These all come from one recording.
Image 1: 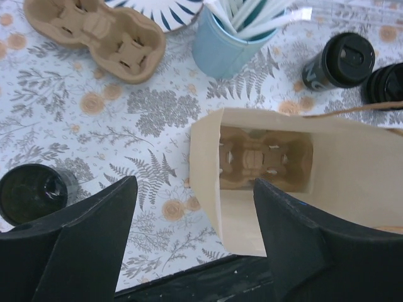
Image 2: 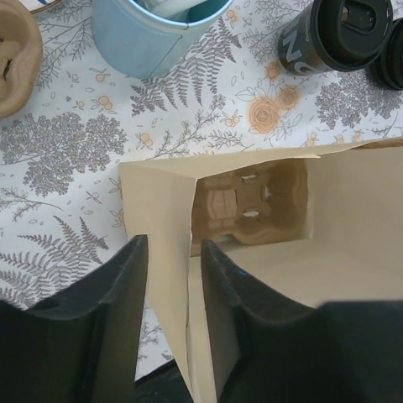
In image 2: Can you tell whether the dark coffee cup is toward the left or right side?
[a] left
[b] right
b
